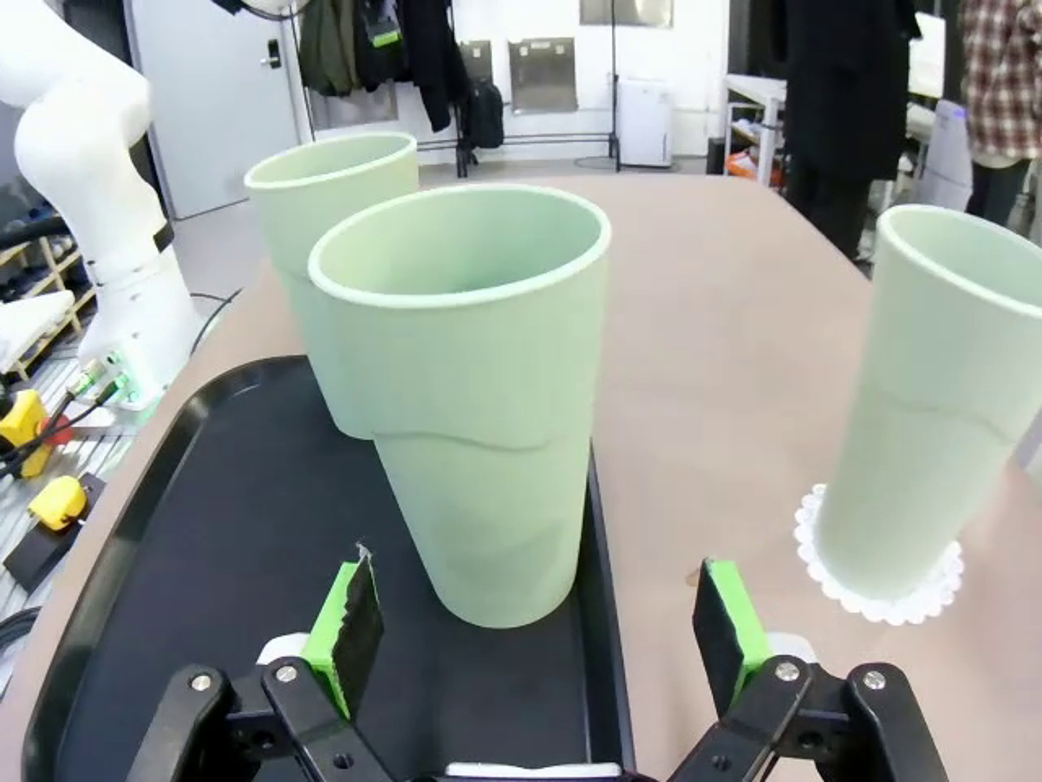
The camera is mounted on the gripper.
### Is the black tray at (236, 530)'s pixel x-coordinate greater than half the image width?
no

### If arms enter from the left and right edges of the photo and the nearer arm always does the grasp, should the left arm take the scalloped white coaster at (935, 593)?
no

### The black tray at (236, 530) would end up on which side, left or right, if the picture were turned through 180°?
right

